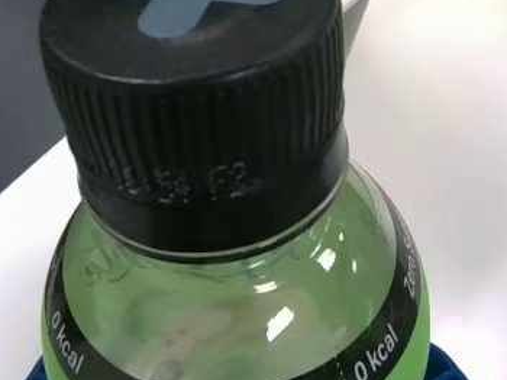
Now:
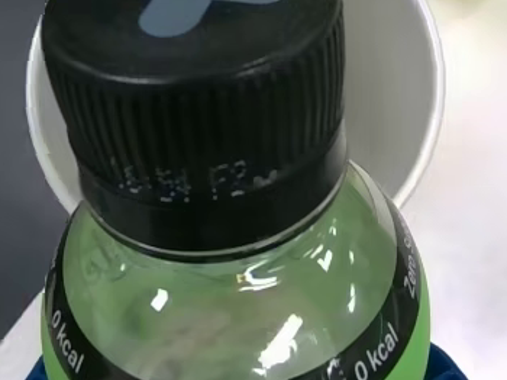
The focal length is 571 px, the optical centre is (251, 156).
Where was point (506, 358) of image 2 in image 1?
[486, 303]
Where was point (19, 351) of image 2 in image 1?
out of view
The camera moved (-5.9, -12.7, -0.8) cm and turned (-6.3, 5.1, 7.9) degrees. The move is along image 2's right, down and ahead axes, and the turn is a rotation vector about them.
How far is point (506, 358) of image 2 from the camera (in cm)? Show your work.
Same point in image 1: (486, 303)
Lens distortion: small
Without the rotation = (486, 303) rotated by (6.3, -5.1, -7.9) degrees = (438, 206)
Parallax in y = 206 − 358 = -152 px
Pixels from centre = 206 − 156 = 50 px
Depth = (focal length × move down − pixels from centre × move ahead) / parallax = (571 × (-12.7) − 50 × (-0.8)) / (-152) = (-7251.7 − (-40)) / (-152) = -7211.7 / (-152) = 47.4 cm
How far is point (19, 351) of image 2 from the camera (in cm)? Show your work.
Same point in image 1: out of view, so can't triangulate
Depth ≈ 47.7 cm
